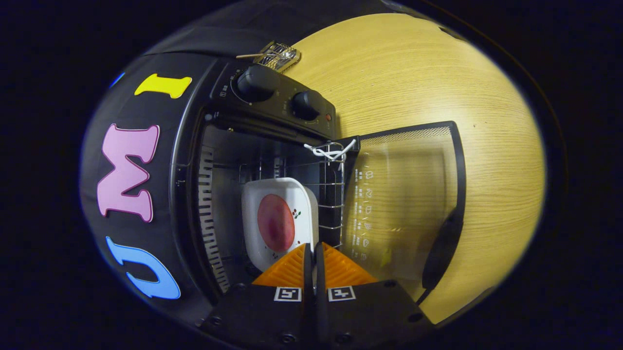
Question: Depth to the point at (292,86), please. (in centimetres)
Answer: Around 14.4 centimetres.

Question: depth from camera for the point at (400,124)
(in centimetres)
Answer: 17.3 centimetres, roughly.

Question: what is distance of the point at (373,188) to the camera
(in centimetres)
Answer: Maybe 20.0 centimetres.

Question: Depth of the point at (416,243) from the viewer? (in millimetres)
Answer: The point at (416,243) sits about 154 millimetres away.

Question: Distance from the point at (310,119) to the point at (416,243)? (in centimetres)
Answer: Just about 21.2 centimetres.

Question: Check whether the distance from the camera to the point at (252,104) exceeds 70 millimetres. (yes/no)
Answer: Yes.

